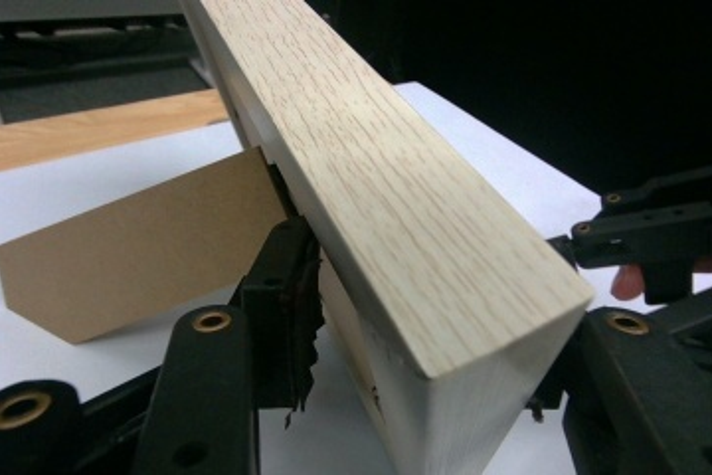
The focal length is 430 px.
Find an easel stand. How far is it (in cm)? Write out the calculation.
Location: (137, 254)
Opposite edges: (123, 199), (166, 312)
Apparent size = √((166 − 123)² + (312 − 199)²) = 121 px
Actual size ≈ 5.7 cm
Distance from the camera = focal length × actual size / apparent size = 430 × 5.7 / 121 = 20.3 cm
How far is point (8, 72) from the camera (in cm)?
152.6
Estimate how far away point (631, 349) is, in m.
0.064
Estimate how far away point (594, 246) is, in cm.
18.3
